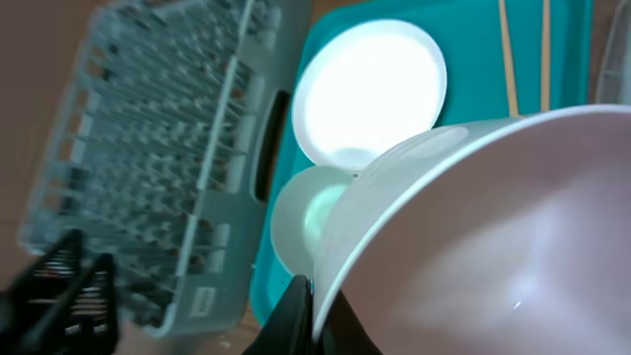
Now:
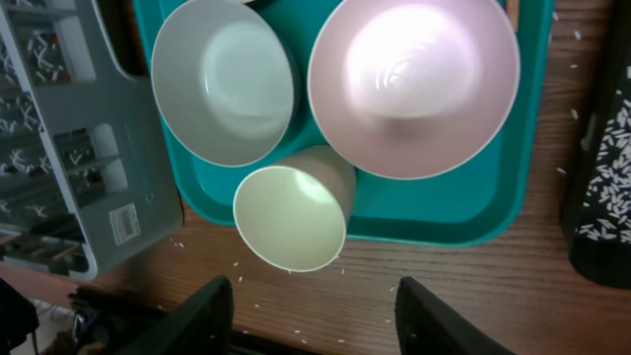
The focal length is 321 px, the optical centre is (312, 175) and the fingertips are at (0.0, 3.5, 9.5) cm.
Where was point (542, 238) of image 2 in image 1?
out of view
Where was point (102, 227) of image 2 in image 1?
[189, 296]
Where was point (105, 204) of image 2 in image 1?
[199, 279]
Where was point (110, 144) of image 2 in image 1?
[223, 238]
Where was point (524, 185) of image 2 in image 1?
out of view
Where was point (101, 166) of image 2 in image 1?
[210, 250]
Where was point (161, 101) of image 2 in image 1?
[272, 219]
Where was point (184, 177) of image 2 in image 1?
[260, 279]
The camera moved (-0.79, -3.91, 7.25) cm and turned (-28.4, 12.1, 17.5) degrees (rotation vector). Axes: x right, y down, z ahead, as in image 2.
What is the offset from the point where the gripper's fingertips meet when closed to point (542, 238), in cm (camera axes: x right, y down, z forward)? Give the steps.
In image 1: out of view, so can't triangulate
Depth ≈ 23.9 cm
Right of the camera ≈ 17.3 cm
Down from the camera ≈ 4.7 cm
Offset = (right, down, depth) - fingertips = (17.3, 4.7, 23.9) - (0.0, 3.5, 9.5) = (17.3, 1.2, 14.4) cm
Is that point where the fingertips would close? no
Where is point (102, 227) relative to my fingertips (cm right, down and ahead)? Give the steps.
In image 1: (189, 296)
Lens distortion: small
Without the rotation = (189, 296) rotated by (28.4, -12.1, -17.5) degrees = (138, 178)
Disparity in y = 178 - 227 = -49 px
Pixels from centre = 178 - 175 = 3 px
Depth = (focal length * move down - pixels from centre * move ahead) / disparity = (321 * (-3.91) - 3 * 7.25) / (-49) = (-1255.11 - 21.75) / (-49) = -1276.86 / (-49) = 26.1 cm
Right of the camera ≈ -17.3 cm
Down from the camera ≈ 4.2 cm
Offset = (right, down, depth) - fingertips = (-17.3, 4.2, 26.1) - (0.0, 3.5, 9.5) = (-17.3, 0.7, 16.6) cm
Is that point where the fingertips would close? no
